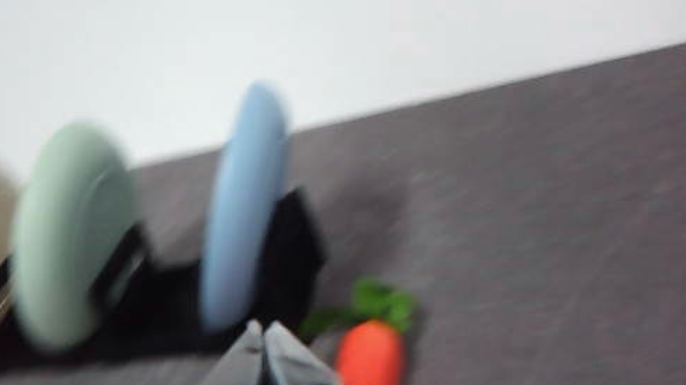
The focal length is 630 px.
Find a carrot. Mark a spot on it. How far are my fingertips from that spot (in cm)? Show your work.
Where the fingertips would meet: pixel (265, 343), depth ≈ 13.4 cm
Carrot: pixel (371, 350), depth ≈ 40.5 cm
Ahead = object depth − fingertip depth = 40.5 − 13.4 = 27.1 cm
Right of the fingertips ≈ 6.8 cm
Down from the fingertips ≈ 5.7 cm
Distance = √(ahead² + right² + down²) = √(27.1² + 6.8² + 5.7²) = 28.5 cm
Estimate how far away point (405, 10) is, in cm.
73.2
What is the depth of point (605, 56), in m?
0.71
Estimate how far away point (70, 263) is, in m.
0.47
